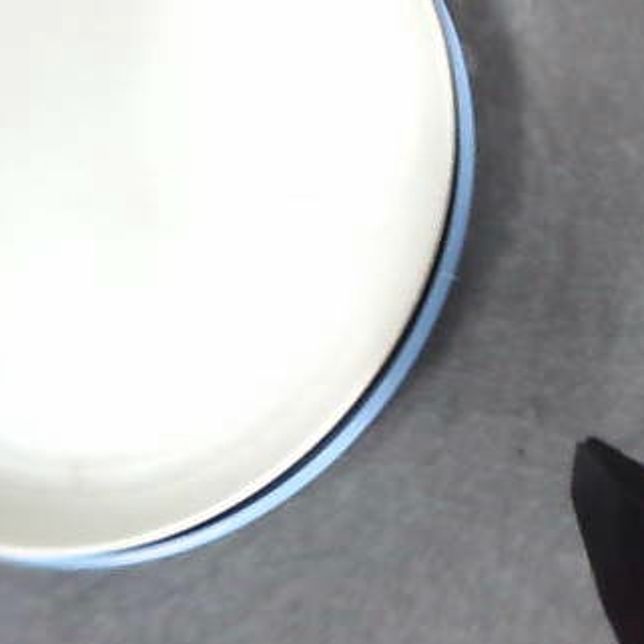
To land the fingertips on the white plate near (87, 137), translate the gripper 55 millimetres to the left, 7 millimetres up and 159 millimetres forward.
